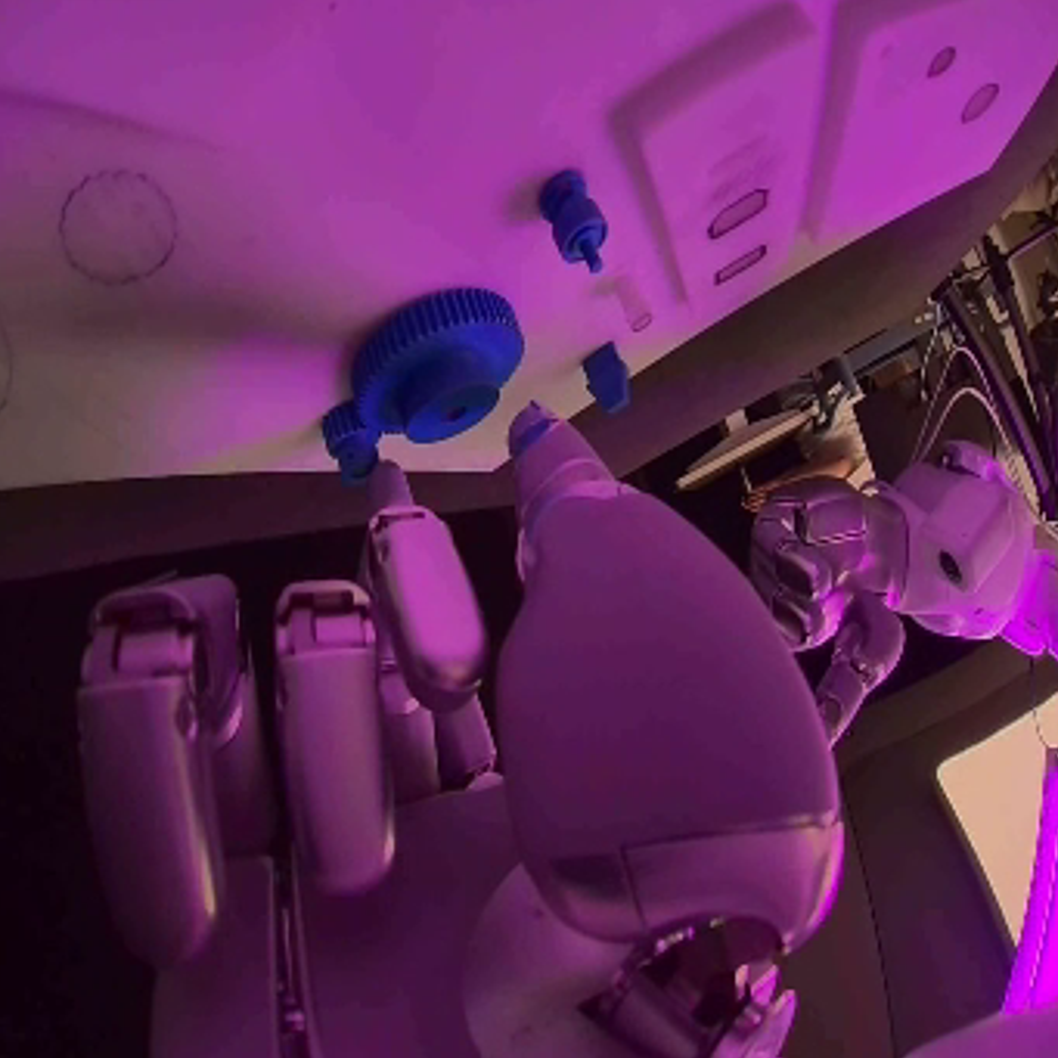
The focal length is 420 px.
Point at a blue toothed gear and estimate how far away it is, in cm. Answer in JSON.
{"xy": [439, 364], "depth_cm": 12.0}
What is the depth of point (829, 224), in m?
0.130
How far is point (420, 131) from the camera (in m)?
0.065
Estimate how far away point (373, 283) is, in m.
0.098
